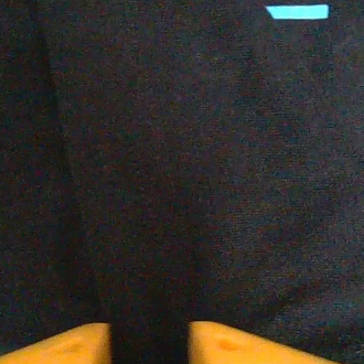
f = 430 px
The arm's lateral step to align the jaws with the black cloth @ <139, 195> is 0.3 centimeters to the left.
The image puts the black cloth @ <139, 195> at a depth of 11.0 centimeters.
